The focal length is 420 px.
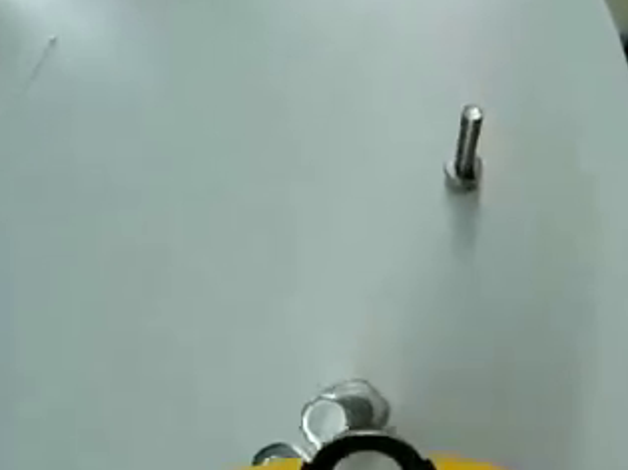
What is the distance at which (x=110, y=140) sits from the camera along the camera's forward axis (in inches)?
11.80

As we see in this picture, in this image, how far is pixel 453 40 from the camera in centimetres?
25.8

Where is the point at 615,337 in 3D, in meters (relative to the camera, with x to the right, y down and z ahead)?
(0.154, 0.050, 0.172)

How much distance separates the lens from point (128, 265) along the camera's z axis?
25.3cm

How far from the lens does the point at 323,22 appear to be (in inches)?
11.41

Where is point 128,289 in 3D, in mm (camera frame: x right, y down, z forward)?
(-118, 32, 247)

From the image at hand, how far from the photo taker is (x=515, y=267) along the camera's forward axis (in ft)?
0.65

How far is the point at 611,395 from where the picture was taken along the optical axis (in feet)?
0.53

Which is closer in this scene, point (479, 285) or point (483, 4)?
point (479, 285)

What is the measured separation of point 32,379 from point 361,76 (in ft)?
1.03

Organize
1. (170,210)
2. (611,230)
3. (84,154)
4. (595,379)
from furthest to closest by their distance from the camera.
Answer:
1. (84,154)
2. (170,210)
3. (611,230)
4. (595,379)

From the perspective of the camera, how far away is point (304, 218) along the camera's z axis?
235 millimetres

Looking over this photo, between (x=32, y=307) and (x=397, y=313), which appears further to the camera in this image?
(x=32, y=307)

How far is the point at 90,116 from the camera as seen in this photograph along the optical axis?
0.32 meters

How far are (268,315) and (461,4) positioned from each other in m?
0.26

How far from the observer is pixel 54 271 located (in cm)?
27.0

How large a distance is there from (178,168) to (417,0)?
0.21m

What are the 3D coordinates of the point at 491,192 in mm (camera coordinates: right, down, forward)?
(96, -25, 215)

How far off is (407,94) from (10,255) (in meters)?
0.33

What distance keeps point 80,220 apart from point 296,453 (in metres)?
0.22

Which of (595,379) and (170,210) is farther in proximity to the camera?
(170,210)

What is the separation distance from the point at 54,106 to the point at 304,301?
0.33m

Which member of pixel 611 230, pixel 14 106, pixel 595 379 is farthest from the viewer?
pixel 14 106
